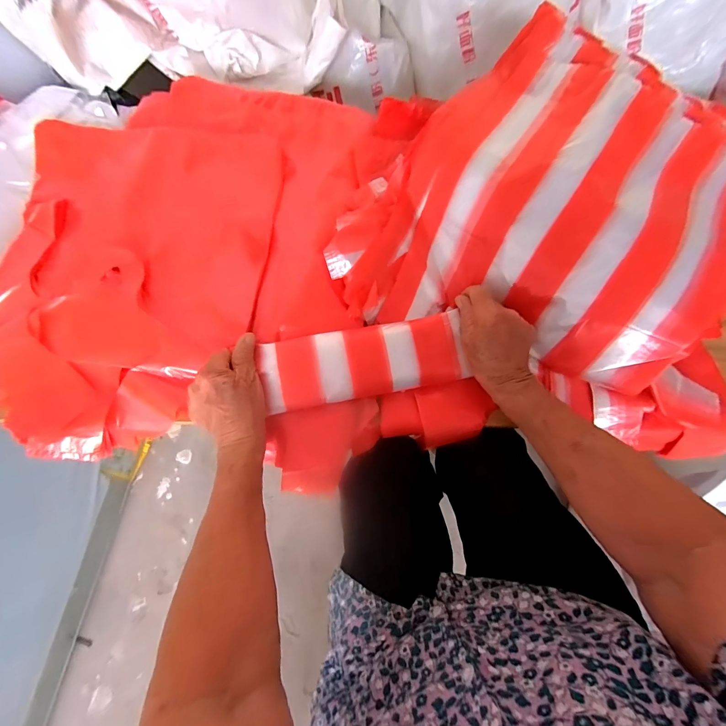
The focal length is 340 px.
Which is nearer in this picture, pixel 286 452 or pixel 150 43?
pixel 286 452

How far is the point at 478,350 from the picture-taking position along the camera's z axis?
36.7 centimetres

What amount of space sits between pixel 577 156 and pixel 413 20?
461mm

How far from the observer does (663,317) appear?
33.4 centimetres

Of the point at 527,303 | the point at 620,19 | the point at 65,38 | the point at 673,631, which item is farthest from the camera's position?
the point at 620,19

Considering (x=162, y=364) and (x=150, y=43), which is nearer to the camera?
(x=162, y=364)

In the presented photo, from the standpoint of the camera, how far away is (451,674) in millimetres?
278

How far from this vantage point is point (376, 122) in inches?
19.21

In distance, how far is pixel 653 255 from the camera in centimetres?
33.6

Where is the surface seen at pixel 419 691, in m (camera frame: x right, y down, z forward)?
(0.046, 0.272, 0.282)

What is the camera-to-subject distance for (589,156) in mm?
347

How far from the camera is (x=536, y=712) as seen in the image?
232 mm

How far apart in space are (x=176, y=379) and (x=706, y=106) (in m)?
0.671

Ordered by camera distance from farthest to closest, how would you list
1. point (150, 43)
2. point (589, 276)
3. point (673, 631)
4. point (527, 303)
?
point (150, 43) > point (527, 303) > point (589, 276) > point (673, 631)

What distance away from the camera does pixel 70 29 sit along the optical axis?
1.513ft

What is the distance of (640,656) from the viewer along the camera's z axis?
0.790 feet

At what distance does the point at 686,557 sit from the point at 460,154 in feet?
1.383

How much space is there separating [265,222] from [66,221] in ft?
0.829

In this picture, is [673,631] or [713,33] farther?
[713,33]

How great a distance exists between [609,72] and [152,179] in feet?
1.853

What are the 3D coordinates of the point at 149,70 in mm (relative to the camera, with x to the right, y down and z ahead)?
(-341, -468, 544)

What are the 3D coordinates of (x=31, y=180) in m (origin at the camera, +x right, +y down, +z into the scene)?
(-0.461, -0.254, 0.474)

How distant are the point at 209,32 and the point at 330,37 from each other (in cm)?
18.4
